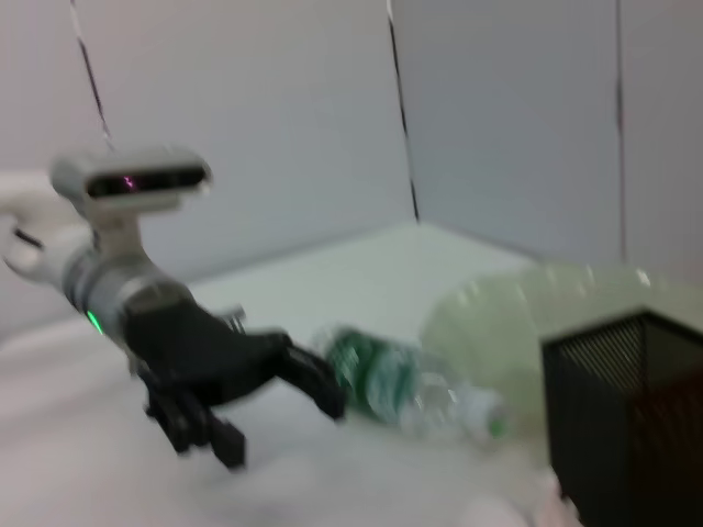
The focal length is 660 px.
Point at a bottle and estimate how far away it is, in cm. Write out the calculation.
Pixel: (401, 384)
Endpoints: (392, 424), (423, 353)
Size in pixels = sqrt((423 - 392)^2 + (424 - 353)^2) = 77 px
True size: about 5.7 cm
Depth = focal length * true size / size in pixels = 660 * 5.7 / 77 = 48.9 cm
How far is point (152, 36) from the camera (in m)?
0.818
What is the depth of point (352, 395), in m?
0.512
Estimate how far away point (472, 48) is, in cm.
78.2
